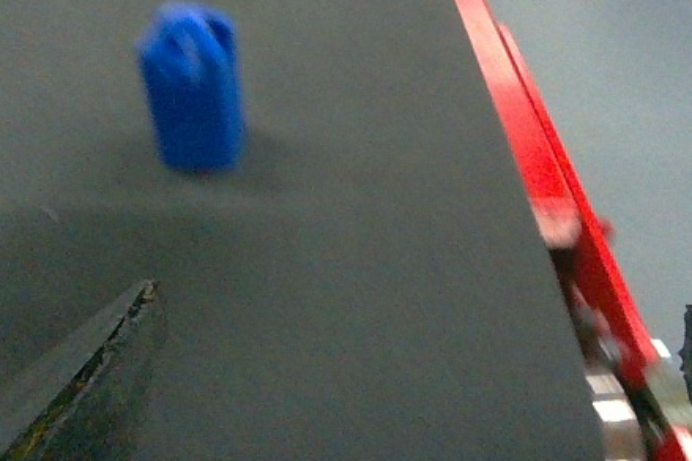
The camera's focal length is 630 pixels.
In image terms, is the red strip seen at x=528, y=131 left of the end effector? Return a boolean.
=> false
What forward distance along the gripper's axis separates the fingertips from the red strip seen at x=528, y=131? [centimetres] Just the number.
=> 32.6
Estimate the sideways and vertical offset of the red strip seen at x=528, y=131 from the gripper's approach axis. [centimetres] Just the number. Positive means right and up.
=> [10.3, -13.9]
